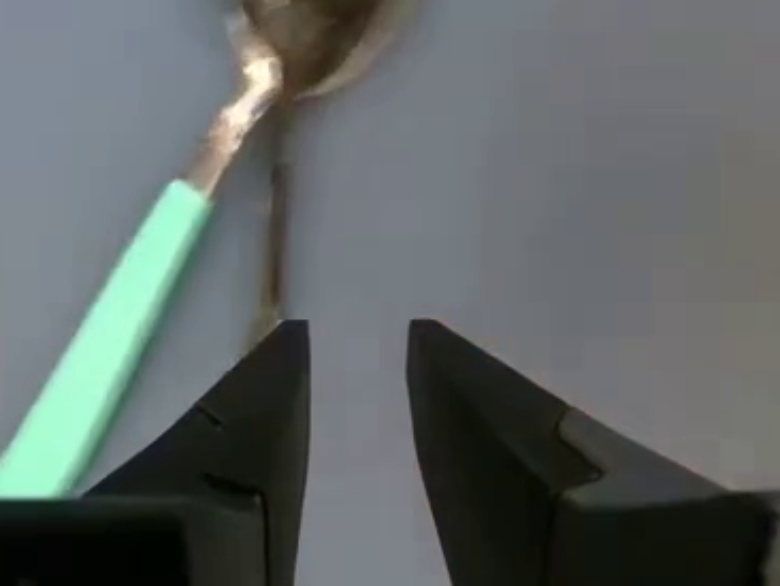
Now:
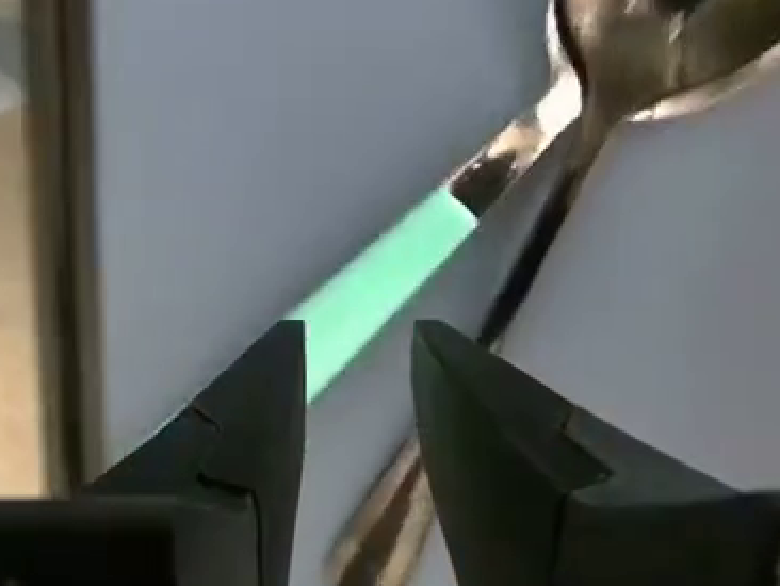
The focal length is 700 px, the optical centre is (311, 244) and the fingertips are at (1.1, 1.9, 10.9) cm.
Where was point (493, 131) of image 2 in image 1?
[207, 115]
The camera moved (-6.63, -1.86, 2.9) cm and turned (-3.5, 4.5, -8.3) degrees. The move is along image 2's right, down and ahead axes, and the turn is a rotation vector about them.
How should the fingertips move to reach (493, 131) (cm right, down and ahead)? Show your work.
Match in image 1: (207, 115)
Lens distortion: small
Without the rotation = (207, 115) rotated by (3.5, -4.5, 8.3) degrees = (172, 50)
Parallax in x = 172 − 493 = -321 px
Pixels from centre = 172 − 311 = -139 px
Depth = (focal length × move right − pixels from centre × move ahead) ÷ parallax = (700 × (-6.63) − (-139) × 2.9) ÷ (-321) = (-4641 − (-403.1)) ÷ (-321) = -4237.9 ÷ (-321) = 13.2 cm
Right of the camera = (x − centre x) × depth ÷ focal length = (493 − 311) × 13.2 ÷ 700 = 3.4 cm
Down from the camera = (y − centre y) × depth ÷ focal length = (131 − 244) × 13.2 ÷ 700 = -2.1 cm
Offset = (right, down, depth) − fingertips = (3.4, -2.1, 13.2) − (1.1, 1.9, 10.9) = (2.3, -4.0, 2.3) cm
Between the fingers? no
